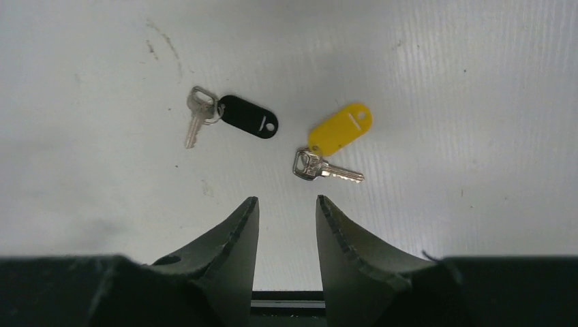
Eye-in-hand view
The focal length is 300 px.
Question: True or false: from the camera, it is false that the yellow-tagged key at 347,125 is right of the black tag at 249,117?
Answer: False.

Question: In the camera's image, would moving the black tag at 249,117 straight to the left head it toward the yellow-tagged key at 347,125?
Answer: No.

